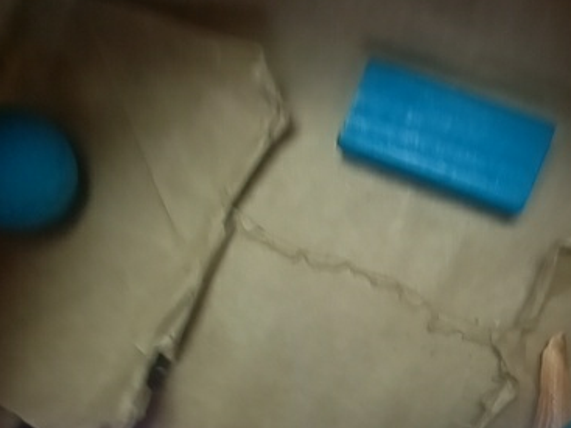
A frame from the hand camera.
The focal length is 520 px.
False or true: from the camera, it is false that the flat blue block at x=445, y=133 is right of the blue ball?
false
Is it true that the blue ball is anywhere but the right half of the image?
yes
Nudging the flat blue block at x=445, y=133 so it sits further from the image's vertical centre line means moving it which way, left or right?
right
